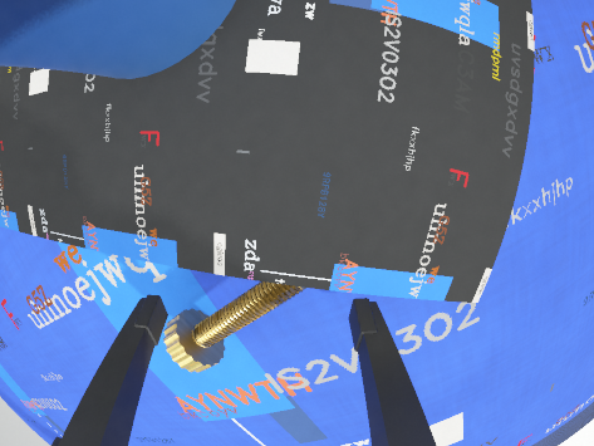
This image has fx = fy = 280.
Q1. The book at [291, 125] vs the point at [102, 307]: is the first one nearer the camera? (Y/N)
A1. Y.

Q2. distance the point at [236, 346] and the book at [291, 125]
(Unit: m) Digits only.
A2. 0.095

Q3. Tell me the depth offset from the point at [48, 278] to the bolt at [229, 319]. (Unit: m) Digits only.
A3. -0.020

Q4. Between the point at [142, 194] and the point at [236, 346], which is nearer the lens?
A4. point at [142, 194]

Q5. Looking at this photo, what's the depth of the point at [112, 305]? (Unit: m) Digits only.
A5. 0.108

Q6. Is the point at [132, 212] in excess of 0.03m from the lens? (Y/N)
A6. Y.

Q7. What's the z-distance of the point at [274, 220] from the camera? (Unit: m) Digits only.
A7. 0.061

